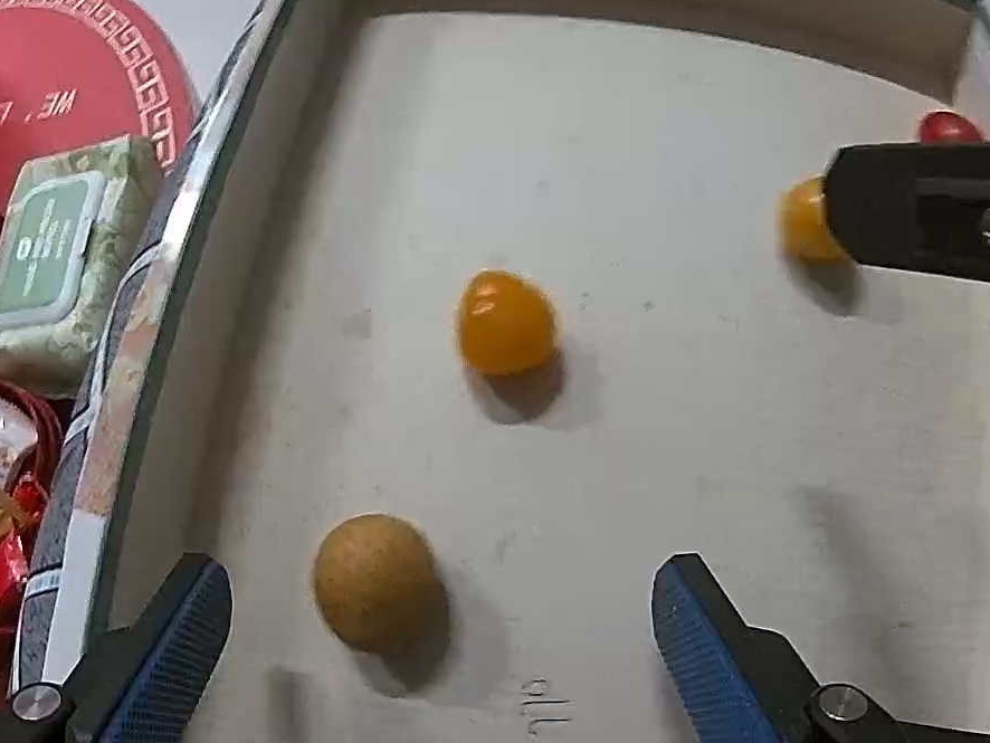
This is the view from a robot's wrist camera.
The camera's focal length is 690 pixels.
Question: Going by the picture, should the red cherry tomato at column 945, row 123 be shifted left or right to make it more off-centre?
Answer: Right.

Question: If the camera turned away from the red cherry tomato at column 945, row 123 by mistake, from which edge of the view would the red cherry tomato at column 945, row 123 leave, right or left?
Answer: Right.

